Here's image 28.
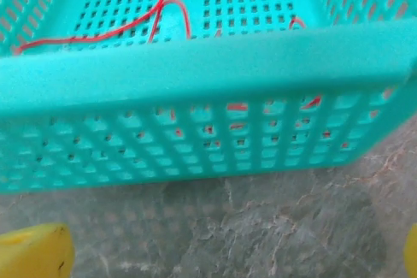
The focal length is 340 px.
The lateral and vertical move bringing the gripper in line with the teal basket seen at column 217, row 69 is 0.4 cm left and 5.3 cm up.
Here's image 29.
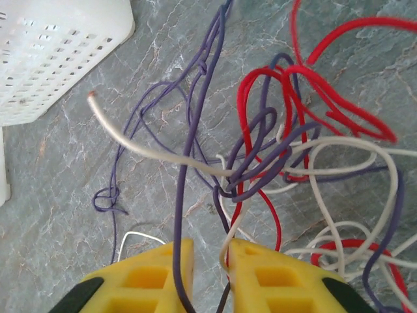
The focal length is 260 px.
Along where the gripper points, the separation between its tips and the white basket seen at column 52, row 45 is 11.8 cm.
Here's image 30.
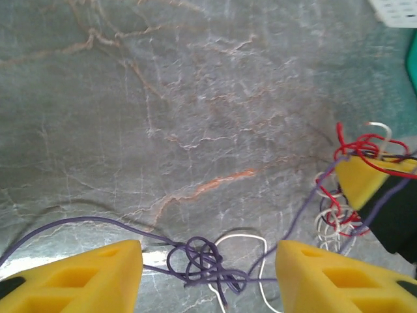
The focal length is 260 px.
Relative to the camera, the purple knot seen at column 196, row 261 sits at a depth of 16.8 cm.
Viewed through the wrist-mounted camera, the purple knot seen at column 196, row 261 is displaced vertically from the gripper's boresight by 6.3 cm down.
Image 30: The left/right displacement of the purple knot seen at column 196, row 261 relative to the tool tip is 0.8 cm left.
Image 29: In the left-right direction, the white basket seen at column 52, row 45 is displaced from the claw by 10.8 cm left.
